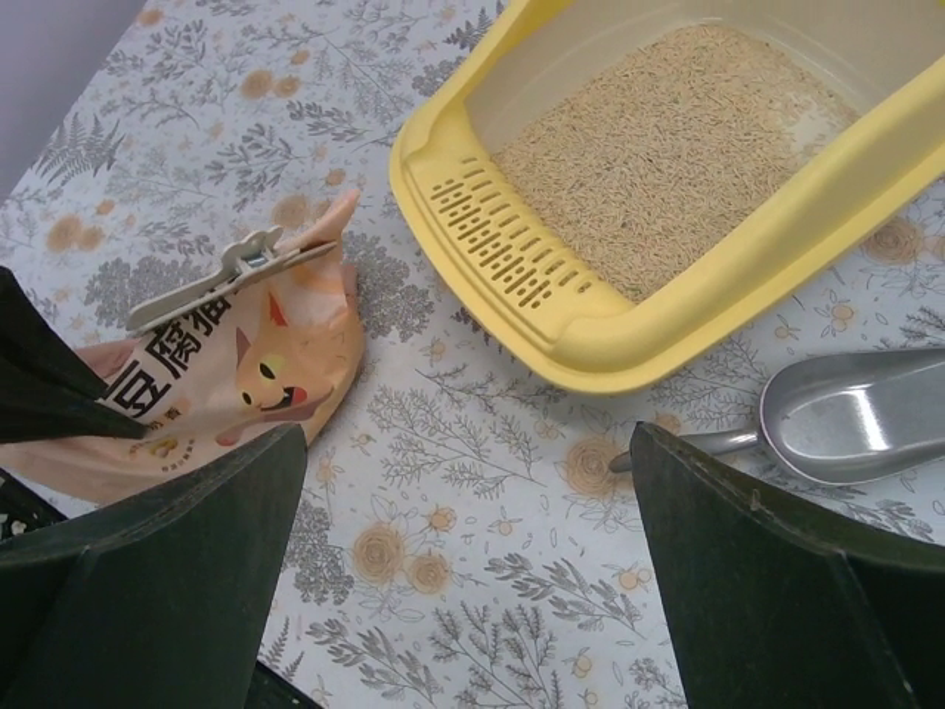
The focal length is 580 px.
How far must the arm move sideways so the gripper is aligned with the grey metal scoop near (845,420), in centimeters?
Looks like 24.6 centimeters to the right.

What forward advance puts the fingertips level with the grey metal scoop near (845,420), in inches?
5.3 inches or so.

